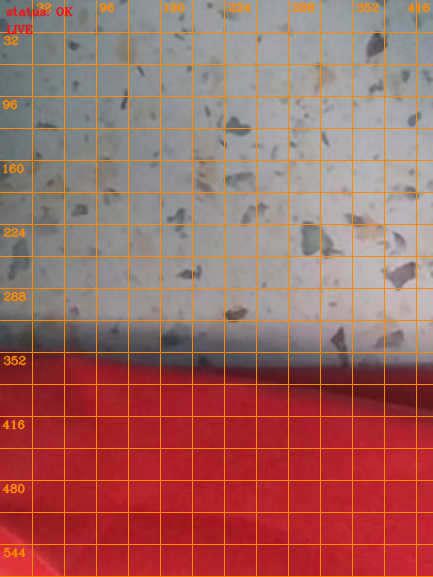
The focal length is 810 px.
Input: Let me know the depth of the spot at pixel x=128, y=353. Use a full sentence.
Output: The spot at pixel x=128, y=353 lies at roughly 3.6 inches from the camera.
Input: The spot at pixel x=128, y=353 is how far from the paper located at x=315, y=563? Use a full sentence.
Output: The distance from the paper located at x=315, y=563 to the spot at pixel x=128, y=353 is 1.2 inches.
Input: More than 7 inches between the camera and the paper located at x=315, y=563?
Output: no
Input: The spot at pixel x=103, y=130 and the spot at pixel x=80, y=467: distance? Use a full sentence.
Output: The 3D distance between the spot at pixel x=103, y=130 and the spot at pixel x=80, y=467 comes to 1.4 inches.
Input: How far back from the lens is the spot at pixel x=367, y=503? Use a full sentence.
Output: In camera coordinates, the spot at pixel x=367, y=503 has a depth of 3.3 inches.
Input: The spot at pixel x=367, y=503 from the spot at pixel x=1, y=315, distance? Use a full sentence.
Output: Measured point to point, the spot at pixel x=367, y=503 and the spot at pixel x=1, y=315 are 1.8 inches apart.
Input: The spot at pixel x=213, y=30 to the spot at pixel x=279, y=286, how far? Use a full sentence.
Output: A string stretched from the spot at pixel x=213, y=30 to the spot at pixel x=279, y=286 would measure 1.1 inches.
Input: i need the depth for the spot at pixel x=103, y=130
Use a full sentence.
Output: The distance from the camera to the spot at pixel x=103, y=130 comes out to 3.5 inches.
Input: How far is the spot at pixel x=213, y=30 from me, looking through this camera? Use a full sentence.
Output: Seen from the camera, the spot at pixel x=213, y=30 lies at a depth of 3.5 inches.
